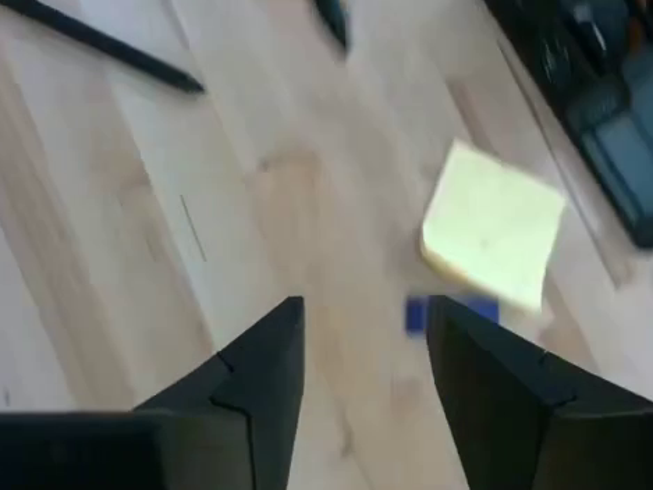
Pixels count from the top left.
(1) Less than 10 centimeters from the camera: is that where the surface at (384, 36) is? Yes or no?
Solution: No.
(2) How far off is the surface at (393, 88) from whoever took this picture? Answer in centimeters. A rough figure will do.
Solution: ~26 centimeters.
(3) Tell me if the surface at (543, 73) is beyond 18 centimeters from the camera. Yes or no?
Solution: Yes.
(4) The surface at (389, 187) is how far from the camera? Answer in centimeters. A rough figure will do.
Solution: ~25 centimeters.
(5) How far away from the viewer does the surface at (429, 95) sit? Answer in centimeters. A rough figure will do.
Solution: ~27 centimeters.
